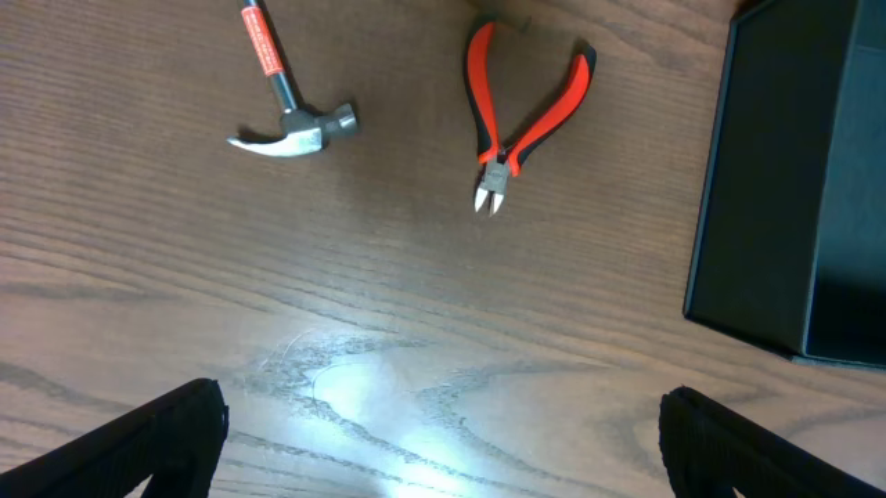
1. If this image were projected onto a see-through screen, is the small hammer @ (309, 129) on the right or left for viewers behind the screen?
Right
2. If the gripper's lateral error is its position minus the small hammer @ (309, 129)'s, with leftward positive in the camera view, is that error negative or positive?
Negative
